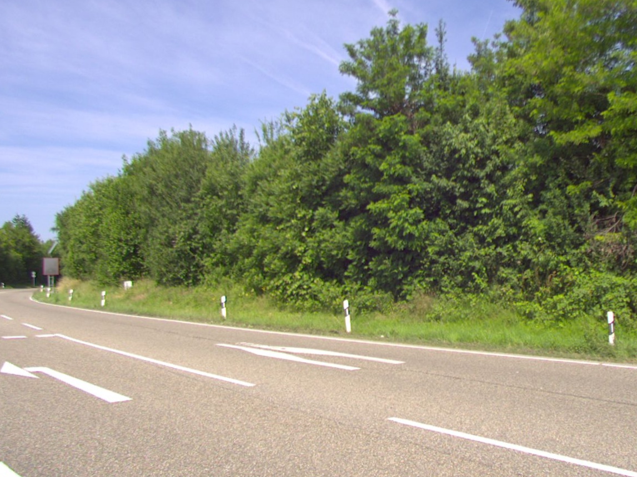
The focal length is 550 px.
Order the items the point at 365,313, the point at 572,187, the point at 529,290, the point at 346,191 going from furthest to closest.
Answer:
the point at 346,191, the point at 365,313, the point at 529,290, the point at 572,187

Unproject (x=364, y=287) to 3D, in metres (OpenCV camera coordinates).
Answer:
(1.73, 1.78, 20.81)

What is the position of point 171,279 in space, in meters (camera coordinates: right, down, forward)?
(-8.54, 2.41, 33.97)

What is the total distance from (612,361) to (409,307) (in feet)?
27.7

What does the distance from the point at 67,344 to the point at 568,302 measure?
494 inches

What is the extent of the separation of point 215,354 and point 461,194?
9.19 meters

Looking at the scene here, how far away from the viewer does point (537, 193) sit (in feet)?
53.3

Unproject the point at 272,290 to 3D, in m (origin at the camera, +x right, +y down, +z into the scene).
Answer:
(-1.88, 2.14, 23.78)

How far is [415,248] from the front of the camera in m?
18.1

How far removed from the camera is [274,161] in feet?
88.7

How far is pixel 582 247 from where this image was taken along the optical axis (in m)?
14.4

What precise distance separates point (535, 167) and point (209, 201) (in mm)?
18044

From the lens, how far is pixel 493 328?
14571 mm

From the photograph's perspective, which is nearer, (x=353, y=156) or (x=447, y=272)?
(x=447, y=272)

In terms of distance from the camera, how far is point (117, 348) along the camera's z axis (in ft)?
43.0

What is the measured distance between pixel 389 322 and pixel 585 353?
749 cm

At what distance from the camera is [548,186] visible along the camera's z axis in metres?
16.2

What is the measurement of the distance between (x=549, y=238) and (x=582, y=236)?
895mm

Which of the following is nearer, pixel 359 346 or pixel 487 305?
pixel 359 346

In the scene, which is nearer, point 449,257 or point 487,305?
point 487,305

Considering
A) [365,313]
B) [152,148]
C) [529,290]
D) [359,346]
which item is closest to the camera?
[359,346]

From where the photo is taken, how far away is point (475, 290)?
56.0 feet

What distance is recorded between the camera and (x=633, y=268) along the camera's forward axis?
13803 mm
